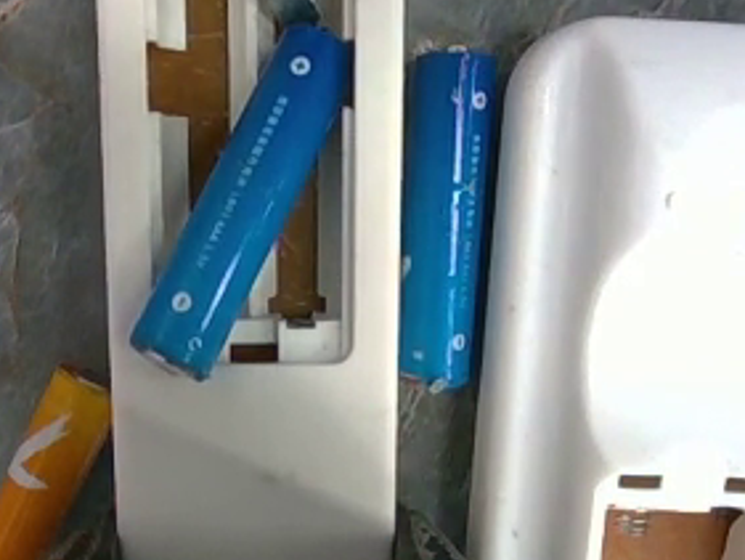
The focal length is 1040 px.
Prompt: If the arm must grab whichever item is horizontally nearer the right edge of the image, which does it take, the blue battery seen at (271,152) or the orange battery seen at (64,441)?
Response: the blue battery

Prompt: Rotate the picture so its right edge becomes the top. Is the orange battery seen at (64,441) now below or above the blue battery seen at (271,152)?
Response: below

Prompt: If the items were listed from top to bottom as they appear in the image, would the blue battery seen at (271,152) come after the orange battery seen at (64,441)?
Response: no

